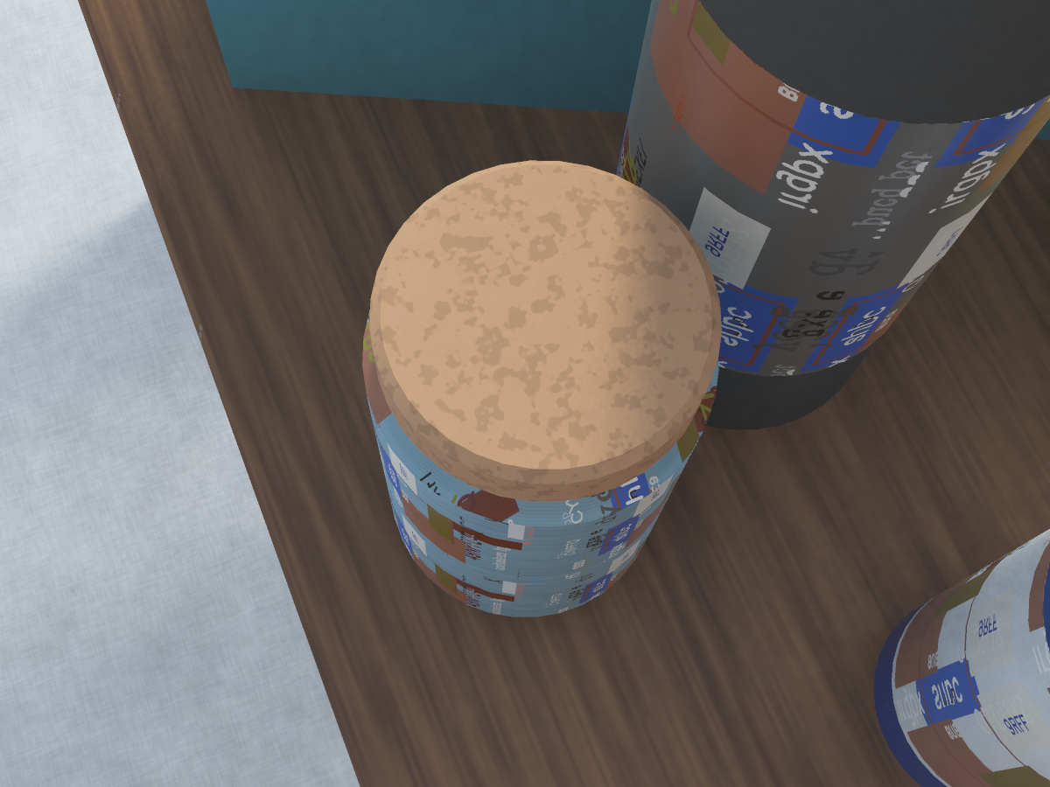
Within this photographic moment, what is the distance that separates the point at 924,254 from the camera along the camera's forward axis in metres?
0.253

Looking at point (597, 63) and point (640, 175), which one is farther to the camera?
point (597, 63)

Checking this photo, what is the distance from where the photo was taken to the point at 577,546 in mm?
252

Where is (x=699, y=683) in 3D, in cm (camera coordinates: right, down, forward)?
(4.3, 7.1, 31.9)

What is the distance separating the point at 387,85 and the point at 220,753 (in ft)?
3.101

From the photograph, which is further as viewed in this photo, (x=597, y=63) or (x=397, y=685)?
(x=597, y=63)

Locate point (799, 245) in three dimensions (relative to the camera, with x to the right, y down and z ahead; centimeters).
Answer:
(5.1, -2.8, 24.3)

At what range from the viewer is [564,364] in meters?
0.222

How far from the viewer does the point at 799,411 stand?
33.7 cm

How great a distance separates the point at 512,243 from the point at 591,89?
0.486 ft

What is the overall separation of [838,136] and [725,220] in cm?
4.1

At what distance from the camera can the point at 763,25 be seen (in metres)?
0.196

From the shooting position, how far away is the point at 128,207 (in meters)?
1.368

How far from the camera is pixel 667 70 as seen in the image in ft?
0.763

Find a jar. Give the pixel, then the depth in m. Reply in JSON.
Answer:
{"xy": [537, 379], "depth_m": 0.221}

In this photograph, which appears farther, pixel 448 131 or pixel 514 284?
pixel 448 131

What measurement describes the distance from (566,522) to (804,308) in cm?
7.3

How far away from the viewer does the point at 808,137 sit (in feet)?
0.694
